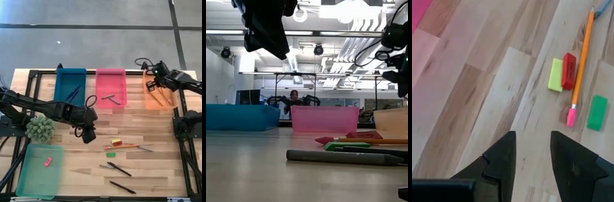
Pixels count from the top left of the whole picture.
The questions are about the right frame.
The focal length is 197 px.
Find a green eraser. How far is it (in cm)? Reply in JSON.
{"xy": [597, 111], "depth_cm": 28.0}
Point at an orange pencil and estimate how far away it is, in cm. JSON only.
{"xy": [583, 57], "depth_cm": 29.3}
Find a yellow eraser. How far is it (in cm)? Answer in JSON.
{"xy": [554, 75], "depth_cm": 28.0}
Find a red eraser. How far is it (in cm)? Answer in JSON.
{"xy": [569, 70], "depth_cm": 27.5}
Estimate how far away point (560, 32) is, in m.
0.301
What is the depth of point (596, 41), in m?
0.310
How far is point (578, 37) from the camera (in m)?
0.305
